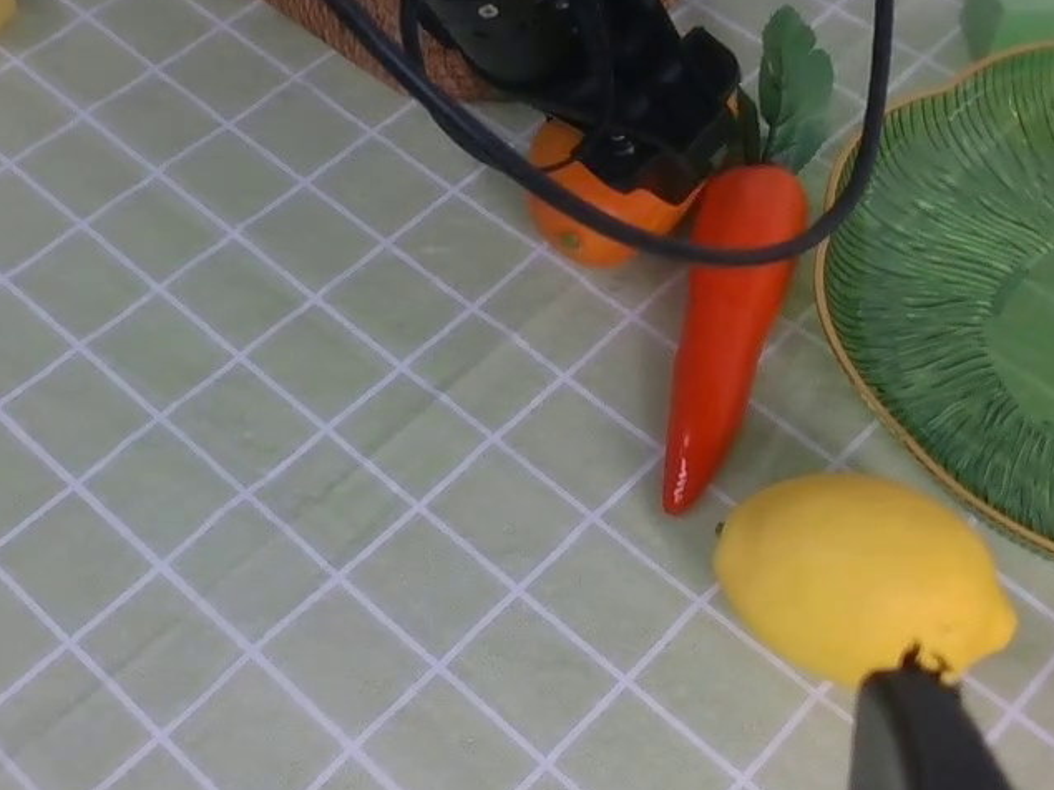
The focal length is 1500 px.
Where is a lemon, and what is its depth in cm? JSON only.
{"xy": [850, 560], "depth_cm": 45.1}
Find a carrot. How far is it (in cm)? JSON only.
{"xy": [754, 203], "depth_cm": 55.8}
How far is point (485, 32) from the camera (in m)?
0.420
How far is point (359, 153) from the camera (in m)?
0.637
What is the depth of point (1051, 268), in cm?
59.2
